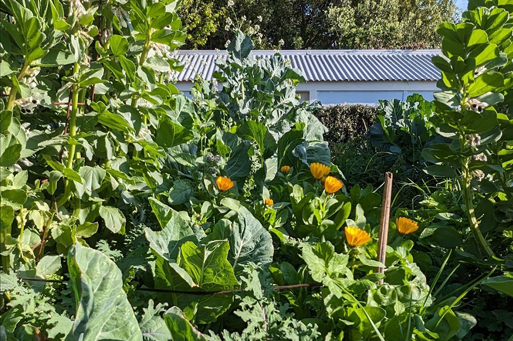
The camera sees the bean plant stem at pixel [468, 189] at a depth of 1.75 metres.
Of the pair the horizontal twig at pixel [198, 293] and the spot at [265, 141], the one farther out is the spot at [265, 141].
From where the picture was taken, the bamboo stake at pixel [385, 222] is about 1.50 metres away.
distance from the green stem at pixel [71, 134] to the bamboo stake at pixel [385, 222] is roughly 0.79 metres
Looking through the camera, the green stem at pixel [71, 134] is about 1.45 metres away.
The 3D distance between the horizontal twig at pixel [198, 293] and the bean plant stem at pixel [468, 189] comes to 0.85 metres.
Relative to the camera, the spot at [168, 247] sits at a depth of 1.48 metres.
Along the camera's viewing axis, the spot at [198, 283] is 1.46 metres out.
